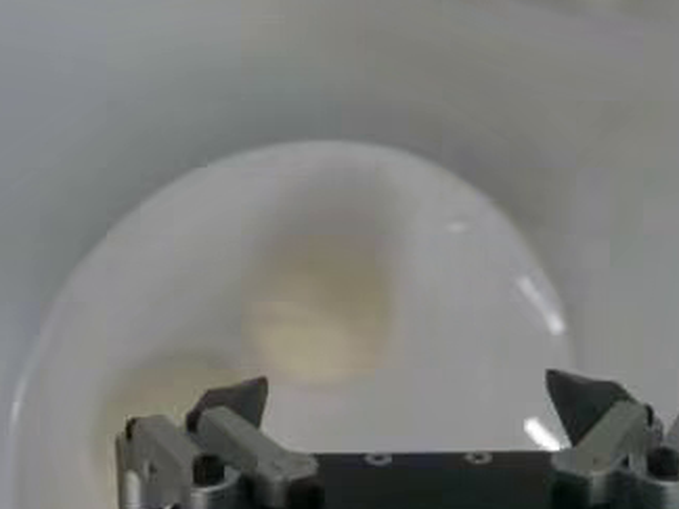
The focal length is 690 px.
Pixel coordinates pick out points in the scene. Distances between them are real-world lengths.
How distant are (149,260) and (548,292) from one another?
8.84 inches

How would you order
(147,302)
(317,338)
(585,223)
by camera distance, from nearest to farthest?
(147,302) → (317,338) → (585,223)

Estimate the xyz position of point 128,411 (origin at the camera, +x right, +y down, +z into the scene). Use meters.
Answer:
(-0.105, 0.079, 0.356)

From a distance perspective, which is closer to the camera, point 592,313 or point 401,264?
point 401,264

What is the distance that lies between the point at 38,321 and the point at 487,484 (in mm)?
264

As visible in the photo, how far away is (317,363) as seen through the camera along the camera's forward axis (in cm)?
38.7

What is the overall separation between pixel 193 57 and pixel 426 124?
13.6 cm

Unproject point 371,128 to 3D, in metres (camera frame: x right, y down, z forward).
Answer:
(0.019, -0.072, 0.393)

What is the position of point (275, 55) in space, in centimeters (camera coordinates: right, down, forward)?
(-3.4, -10.8, 37.4)

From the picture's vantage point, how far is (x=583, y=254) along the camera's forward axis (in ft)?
1.455

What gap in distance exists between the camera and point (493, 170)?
41.9cm

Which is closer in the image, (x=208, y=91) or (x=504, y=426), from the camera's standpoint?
(x=208, y=91)

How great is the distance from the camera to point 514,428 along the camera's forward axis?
0.415 meters

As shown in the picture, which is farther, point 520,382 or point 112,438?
point 520,382

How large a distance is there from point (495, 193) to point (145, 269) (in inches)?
8.28

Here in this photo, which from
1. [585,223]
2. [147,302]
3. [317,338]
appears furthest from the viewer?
[585,223]

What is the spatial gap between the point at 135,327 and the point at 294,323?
0.082 meters

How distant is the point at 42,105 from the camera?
1.120ft

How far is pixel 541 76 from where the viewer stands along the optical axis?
42.5 centimetres

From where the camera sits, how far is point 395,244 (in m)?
0.386

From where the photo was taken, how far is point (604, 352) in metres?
0.454

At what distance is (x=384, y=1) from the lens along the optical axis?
390 mm

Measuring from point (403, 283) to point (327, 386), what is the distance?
0.071 meters
